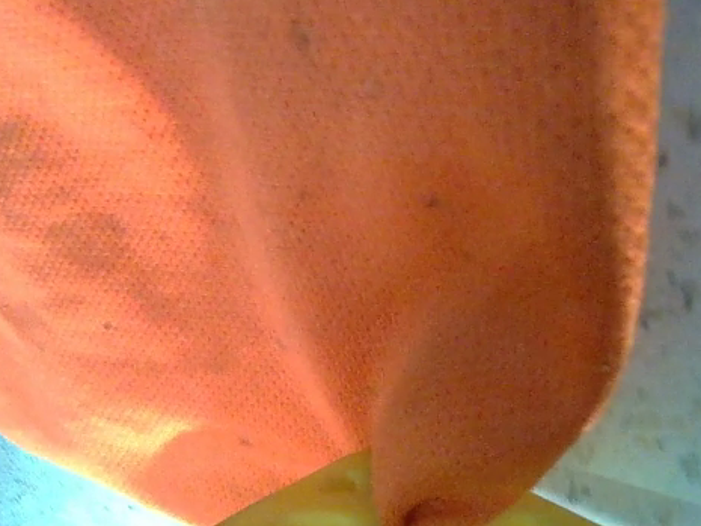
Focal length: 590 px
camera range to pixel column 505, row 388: 7.7 cm
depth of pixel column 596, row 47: 6.1 cm
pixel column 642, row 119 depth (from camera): 6.1 cm
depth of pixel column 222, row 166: 9.4 cm
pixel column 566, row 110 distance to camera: 6.5 cm
